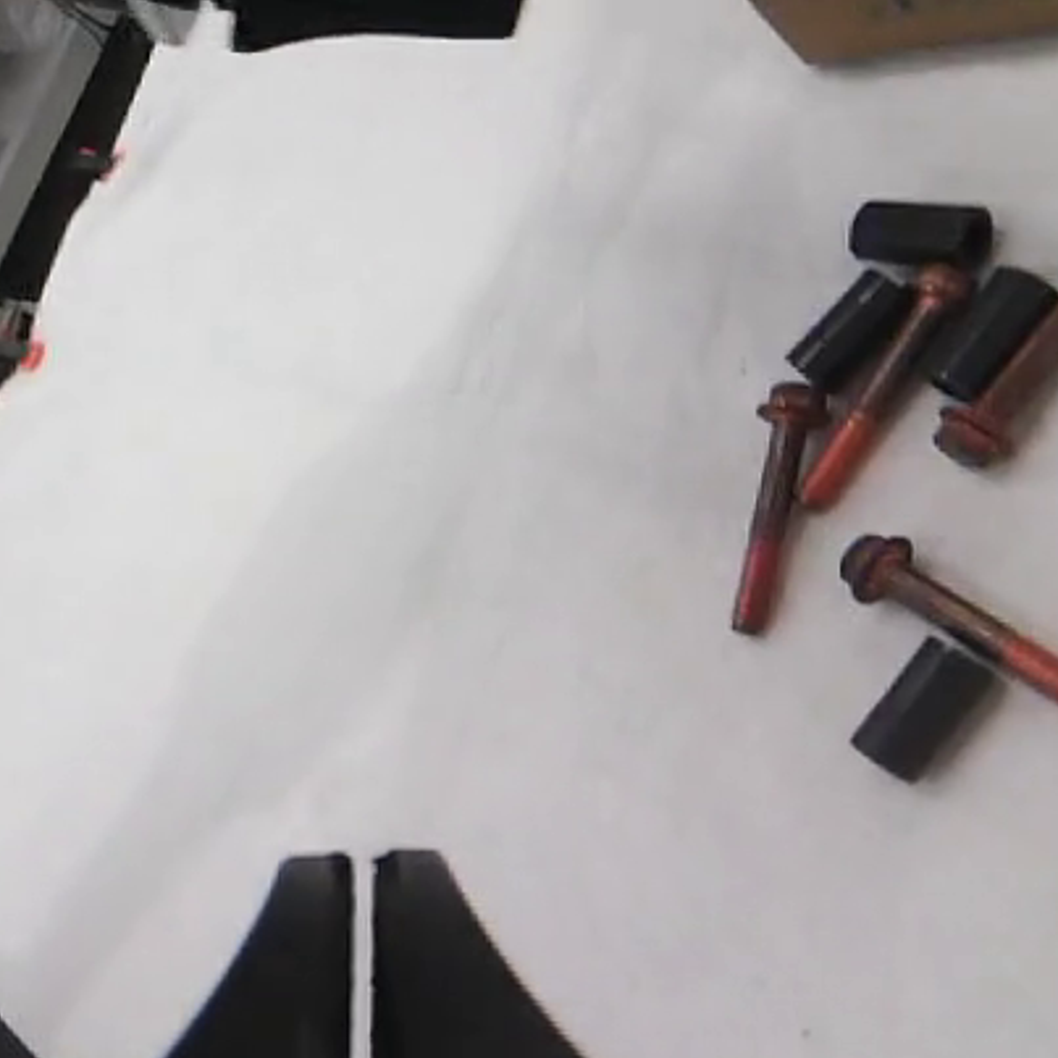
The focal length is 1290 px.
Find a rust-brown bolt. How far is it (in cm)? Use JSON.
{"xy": [794, 408], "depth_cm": 36.8}
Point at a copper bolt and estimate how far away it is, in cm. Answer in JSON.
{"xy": [875, 568], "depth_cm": 33.1}
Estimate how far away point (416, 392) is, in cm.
51.1
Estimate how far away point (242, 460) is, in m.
0.582
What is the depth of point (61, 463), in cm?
70.6
